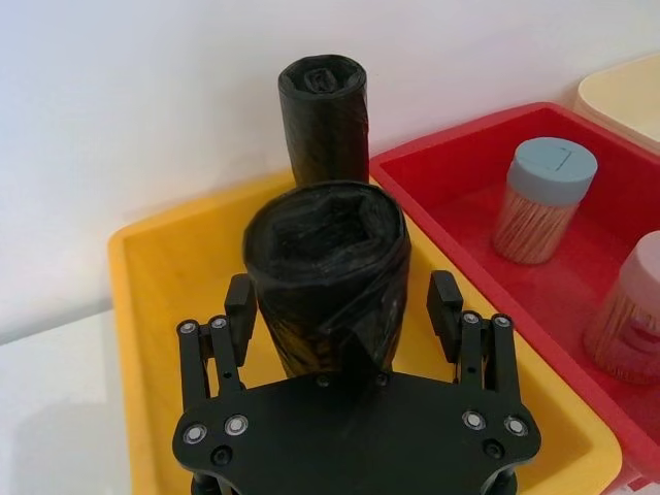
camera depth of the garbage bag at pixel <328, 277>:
109 millimetres
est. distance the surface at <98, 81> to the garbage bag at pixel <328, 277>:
181 millimetres
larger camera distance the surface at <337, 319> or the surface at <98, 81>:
The surface at <98, 81>
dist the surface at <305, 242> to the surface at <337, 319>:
26 millimetres
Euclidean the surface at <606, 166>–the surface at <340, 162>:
235 millimetres
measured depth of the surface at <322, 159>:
201 millimetres
